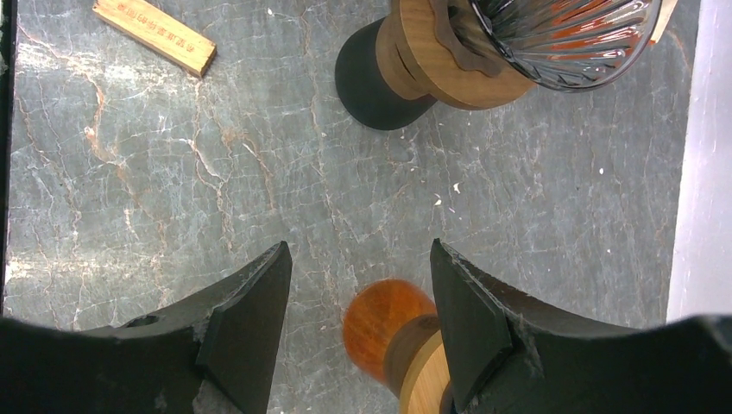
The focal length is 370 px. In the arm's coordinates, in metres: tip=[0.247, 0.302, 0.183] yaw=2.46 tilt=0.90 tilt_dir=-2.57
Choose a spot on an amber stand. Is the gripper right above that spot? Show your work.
Amber stand: at (392, 338)
Where the gripper would land: (285, 219)
Gap right in the image ≈ 0.063 m
Gap up in the image ≈ -0.082 m
Image right, in the arm's axes = (cos(yaw), sin(yaw)) = (cos(2.46), sin(2.46)) = (-0.777, 0.630)
Image up, in the arm's axes = (-sin(yaw), cos(yaw)) = (-0.630, -0.777)
Move = gap right × image right + gap up × image up = 0.063 × (-0.777, 0.630) + (-0.082) × (-0.630, -0.777) = (0.003, 0.103) m
New position = tip + move = (0.247, 0.302) + (0.003, 0.103) = (0.250, 0.405) m
Distance to move = √(0.003² + 0.103²) = 0.103 m
Lined up (within 0.02 m)? 0.103 ≥ 0.02, so no
